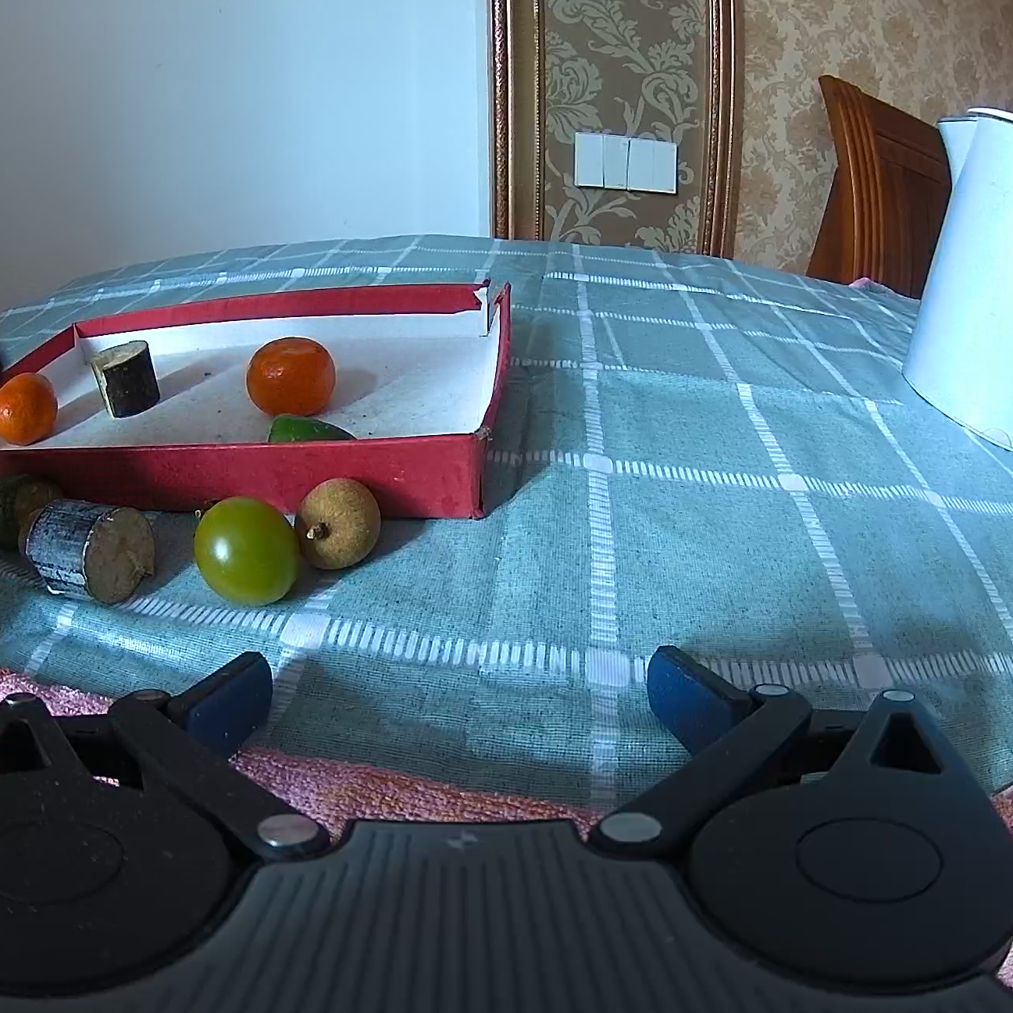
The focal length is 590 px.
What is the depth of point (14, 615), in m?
0.169
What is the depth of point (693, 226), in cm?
83.4
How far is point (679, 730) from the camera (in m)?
0.113
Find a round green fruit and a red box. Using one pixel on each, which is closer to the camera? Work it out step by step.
Round green fruit: pixel (242, 542), depth ≈ 16.2 cm
Red box: pixel (420, 355), depth ≈ 32.9 cm
Depths: 16.2 < 32.9
Closer to the camera: round green fruit
